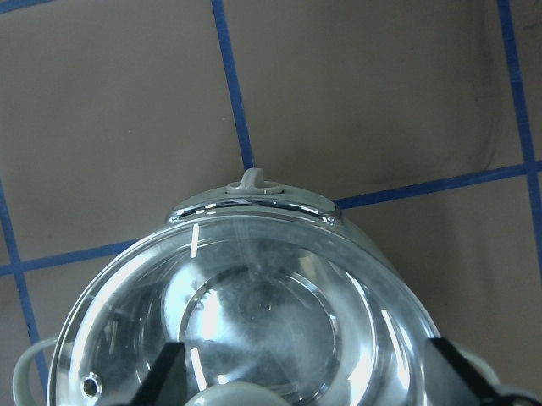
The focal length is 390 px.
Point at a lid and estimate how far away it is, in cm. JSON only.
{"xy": [277, 304], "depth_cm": 30.4}
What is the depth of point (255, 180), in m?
0.254
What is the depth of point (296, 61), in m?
0.344
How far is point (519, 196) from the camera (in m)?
0.342
